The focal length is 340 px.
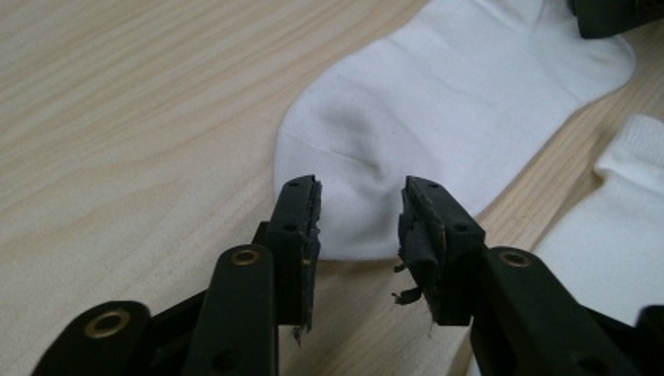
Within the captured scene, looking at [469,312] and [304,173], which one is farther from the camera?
[304,173]

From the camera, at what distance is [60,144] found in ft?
0.399

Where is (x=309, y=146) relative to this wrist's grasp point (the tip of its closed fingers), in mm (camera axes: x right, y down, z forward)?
(-17, -22, 1)

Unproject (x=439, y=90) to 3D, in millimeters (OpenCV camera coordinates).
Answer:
(46, -42, 145)

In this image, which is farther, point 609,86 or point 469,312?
point 609,86

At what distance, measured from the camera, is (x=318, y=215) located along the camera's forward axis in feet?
0.312

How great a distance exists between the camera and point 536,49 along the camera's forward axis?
0.164m

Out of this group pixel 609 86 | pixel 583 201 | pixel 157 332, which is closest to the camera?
pixel 157 332

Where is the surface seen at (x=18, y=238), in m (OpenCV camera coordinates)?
(-0.100, 0.016, 0.107)

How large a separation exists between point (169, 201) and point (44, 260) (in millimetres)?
40

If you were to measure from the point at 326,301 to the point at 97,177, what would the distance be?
0.090m

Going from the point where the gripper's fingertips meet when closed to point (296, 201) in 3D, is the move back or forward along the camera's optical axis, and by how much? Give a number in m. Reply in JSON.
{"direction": "back", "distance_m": 0.029}

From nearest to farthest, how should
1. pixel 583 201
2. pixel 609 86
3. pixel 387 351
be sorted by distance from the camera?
pixel 387 351 < pixel 583 201 < pixel 609 86

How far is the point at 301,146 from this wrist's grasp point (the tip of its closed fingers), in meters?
0.030

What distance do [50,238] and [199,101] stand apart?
6.9 cm

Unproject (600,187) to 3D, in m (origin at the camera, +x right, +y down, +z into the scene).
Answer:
(0.102, 0.000, 0.128)

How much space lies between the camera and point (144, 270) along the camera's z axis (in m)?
0.106

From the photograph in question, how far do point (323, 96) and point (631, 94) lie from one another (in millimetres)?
146

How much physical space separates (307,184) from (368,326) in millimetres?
49

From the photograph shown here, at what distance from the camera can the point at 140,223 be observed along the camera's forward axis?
4.43 inches

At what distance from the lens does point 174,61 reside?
142mm

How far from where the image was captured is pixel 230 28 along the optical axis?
0.499ft

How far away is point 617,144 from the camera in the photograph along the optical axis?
13.5 cm

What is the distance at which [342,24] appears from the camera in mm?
160

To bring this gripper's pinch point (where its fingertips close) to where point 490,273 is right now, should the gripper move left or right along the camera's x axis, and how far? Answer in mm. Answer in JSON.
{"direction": "right", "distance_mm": 21}
